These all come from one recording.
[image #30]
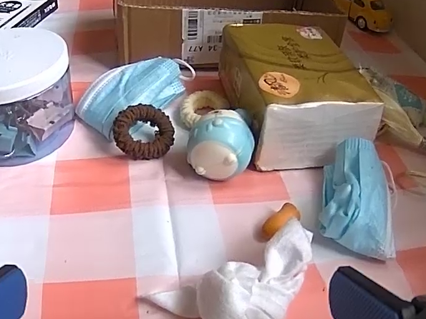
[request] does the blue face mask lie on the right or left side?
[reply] Right
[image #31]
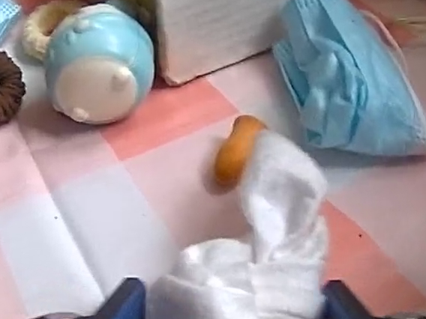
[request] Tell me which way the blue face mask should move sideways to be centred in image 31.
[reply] Left
